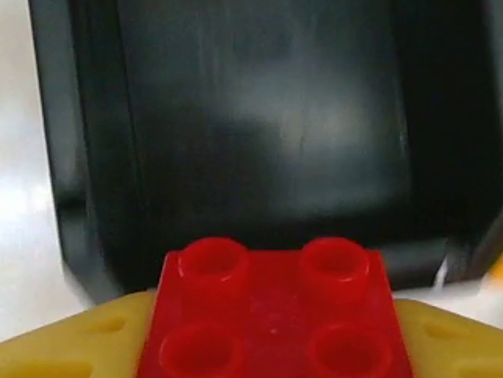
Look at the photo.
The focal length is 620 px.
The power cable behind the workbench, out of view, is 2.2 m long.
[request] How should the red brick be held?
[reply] Grip it firmly by its opposite sides so it doesn't slip.
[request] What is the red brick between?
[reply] two yellow gripper fingers
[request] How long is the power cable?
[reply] The power cable is 2.2 m long.
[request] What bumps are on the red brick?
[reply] round raised studs
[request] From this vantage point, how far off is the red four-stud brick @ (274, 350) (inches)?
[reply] 2.6 inches
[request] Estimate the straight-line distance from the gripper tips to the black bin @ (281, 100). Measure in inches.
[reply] 5.4 inches
